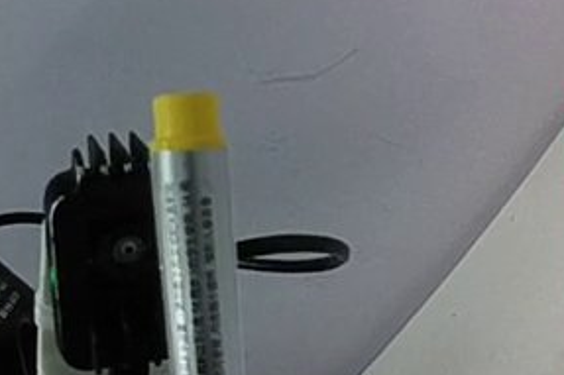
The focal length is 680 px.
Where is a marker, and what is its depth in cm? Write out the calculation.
Location: (187, 154)
Opposite edges: (172, 373), (244, 366)
Apparent size = √((244 − 172)² + (373 − 366)²) = 72 px
Actual size ≈ 1.0 cm
Distance = focal length × actual size / apparent size = 680 × 1.0 / 72 = 9.4 cm
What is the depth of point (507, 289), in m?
0.632
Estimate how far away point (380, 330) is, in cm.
74.9
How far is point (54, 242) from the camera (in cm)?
14.8
